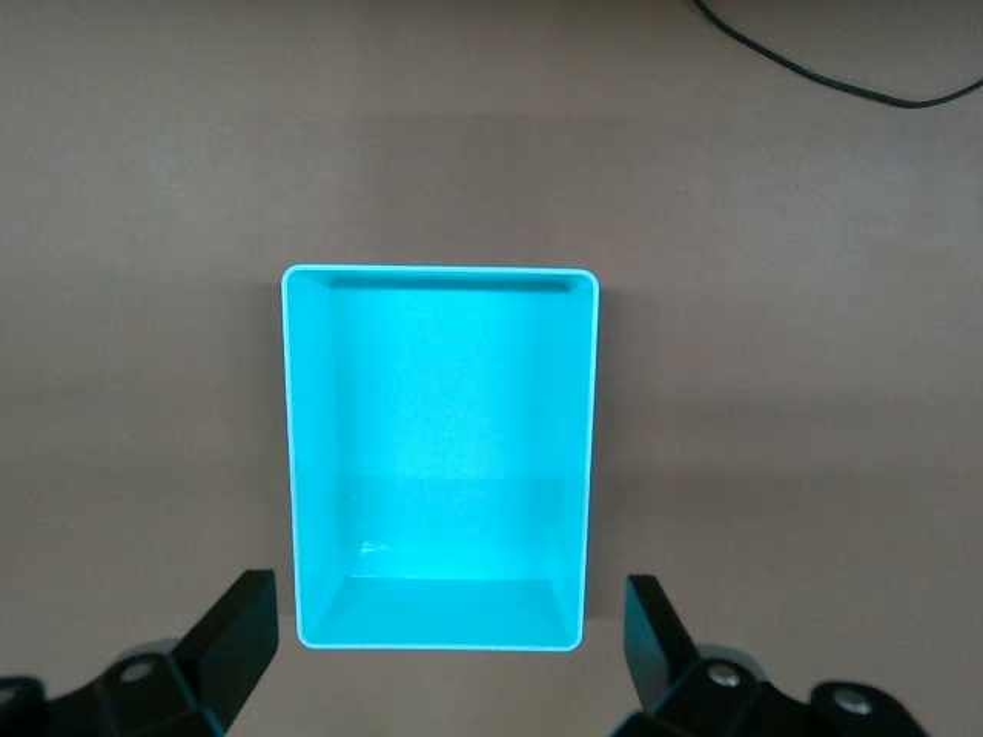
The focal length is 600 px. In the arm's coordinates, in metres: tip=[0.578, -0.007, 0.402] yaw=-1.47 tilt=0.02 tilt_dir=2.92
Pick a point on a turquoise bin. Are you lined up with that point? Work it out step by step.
Turquoise bin: at (438, 459)
Spot straight below the gripper: (483, 375)
Offset right in the image ≈ -0.044 m
Offset up in the image ≈ -0.082 m
Image right, in the arm's axes = (cos(yaw), sin(yaw)) = (cos(-1.47), sin(-1.47)) = (0.101, -0.995)
Image up, in the arm's axes = (-sin(yaw), cos(yaw)) = (0.995, 0.101)
Move = offset right * image right + offset up * image up = -0.044 * (0.101, -0.995) + (-0.082) * (0.995, 0.101) = (-0.086, 0.035) m
Goal = tip + move = (0.578, -0.007) + (-0.086, 0.035) = (0.492, 0.028) m
Distance to move = sqrt((-0.086)^2 + 0.035^2) = 0.093 m
Lined up (within 0.02 m)? 0.093 >= 0.02, so no
